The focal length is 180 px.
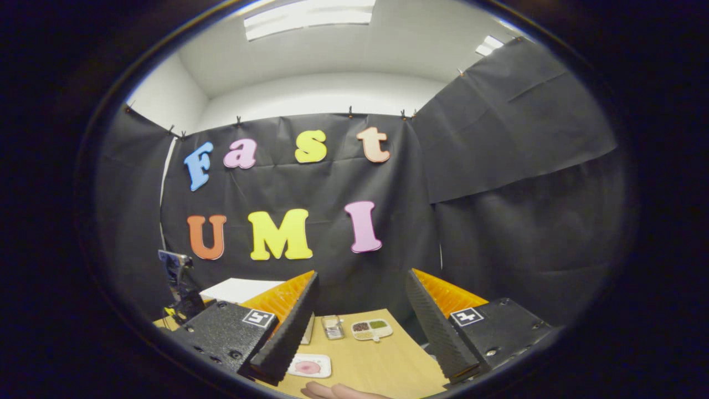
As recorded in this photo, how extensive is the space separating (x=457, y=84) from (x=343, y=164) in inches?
35.99

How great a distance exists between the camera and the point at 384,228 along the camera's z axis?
3.161 ft

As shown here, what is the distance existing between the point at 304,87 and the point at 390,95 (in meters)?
0.886

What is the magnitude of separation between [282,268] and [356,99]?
166.1 cm

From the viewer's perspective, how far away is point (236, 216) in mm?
841

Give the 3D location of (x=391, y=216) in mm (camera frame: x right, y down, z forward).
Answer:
(195, 86, 990)

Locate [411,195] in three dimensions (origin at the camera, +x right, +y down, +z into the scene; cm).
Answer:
(32.4, -5.2, 101.2)

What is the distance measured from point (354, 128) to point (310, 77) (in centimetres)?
118.9

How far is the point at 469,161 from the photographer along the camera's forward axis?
725 millimetres

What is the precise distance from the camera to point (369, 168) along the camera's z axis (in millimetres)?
1028

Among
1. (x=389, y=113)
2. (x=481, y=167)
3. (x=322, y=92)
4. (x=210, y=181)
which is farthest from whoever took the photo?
(x=322, y=92)

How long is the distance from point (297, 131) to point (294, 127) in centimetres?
5.3

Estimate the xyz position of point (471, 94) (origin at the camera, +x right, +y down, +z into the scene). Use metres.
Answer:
(0.609, -0.659, 0.614)

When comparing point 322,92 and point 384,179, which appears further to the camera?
point 322,92

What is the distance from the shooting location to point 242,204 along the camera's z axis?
86.9cm

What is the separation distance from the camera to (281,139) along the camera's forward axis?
984 mm

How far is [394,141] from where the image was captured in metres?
1.084

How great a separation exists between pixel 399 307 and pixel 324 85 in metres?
2.223

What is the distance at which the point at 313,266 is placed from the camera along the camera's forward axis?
2.830 ft

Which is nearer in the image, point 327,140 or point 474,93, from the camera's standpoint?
point 474,93

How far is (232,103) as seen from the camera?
1226mm

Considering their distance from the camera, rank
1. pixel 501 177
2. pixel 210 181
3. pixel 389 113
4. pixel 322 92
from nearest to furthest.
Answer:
pixel 501 177 → pixel 210 181 → pixel 389 113 → pixel 322 92

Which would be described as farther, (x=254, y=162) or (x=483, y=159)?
(x=254, y=162)
